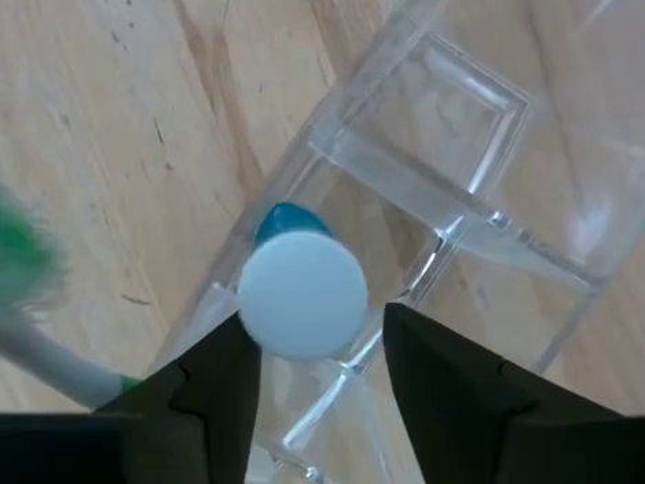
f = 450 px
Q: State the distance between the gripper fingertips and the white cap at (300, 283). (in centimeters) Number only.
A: 3.4
